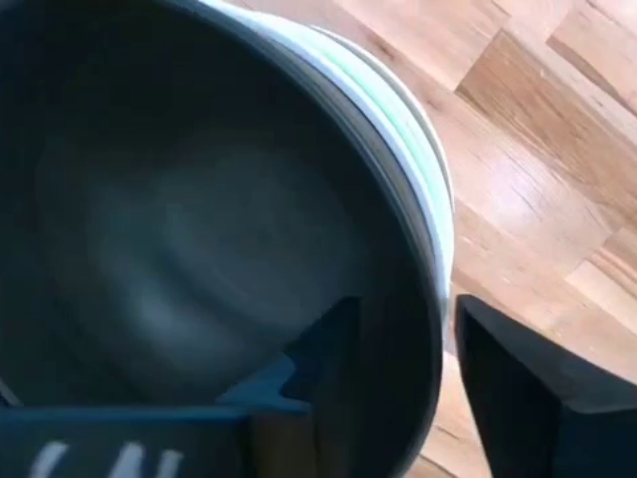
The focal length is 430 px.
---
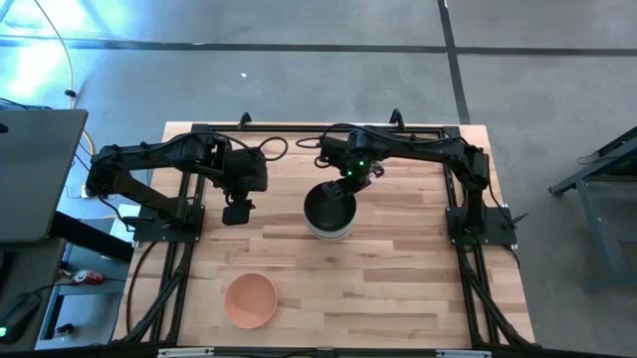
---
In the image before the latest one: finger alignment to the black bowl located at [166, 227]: Left 8 centimeters, then up 1 centimeter.
